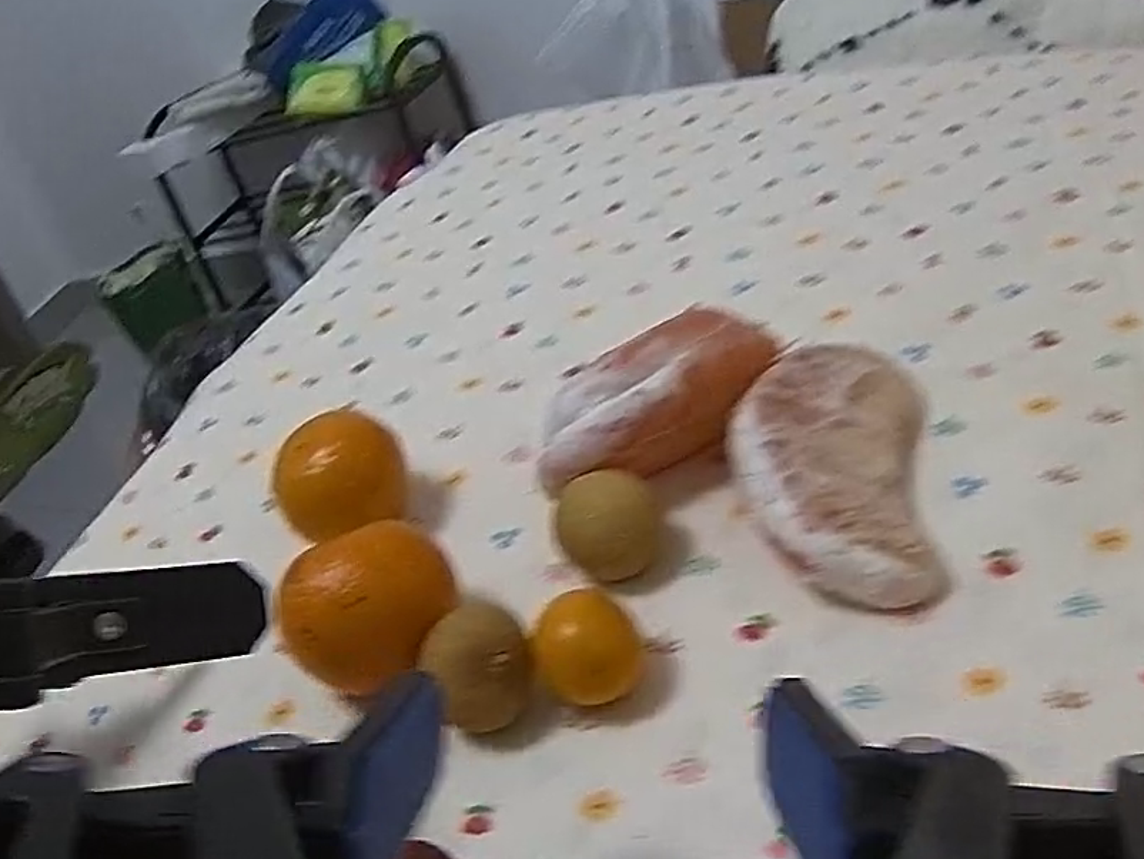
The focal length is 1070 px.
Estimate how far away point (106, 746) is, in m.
0.257
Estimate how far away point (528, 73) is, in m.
1.878
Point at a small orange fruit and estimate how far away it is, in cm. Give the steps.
Position in the image: (581, 642)
Edges: (553, 599), (618, 696)
Apparent size = sqrt((618 - 553)^2 + (696 - 599)^2) = 117 px
Actual size ≈ 2.5 cm
Depth = focal length * actual size / apparent size = 1070 * 2.5 / 117 = 22.9 cm
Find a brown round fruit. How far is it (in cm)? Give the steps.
Position in the image: (478, 648)
Edges: (451, 611), (510, 722)
Apparent size = sqrt((510 - 451)^2 + (722 - 611)^2) = 126 px
Actual size ≈ 2.7 cm
Depth = focal length * actual size / apparent size = 1070 * 2.7 / 126 = 22.9 cm
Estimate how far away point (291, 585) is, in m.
0.237
